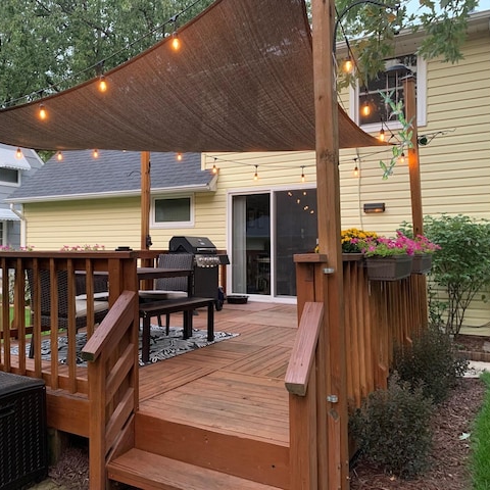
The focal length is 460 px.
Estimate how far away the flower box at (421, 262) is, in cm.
358.2
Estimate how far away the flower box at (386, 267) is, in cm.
268.2
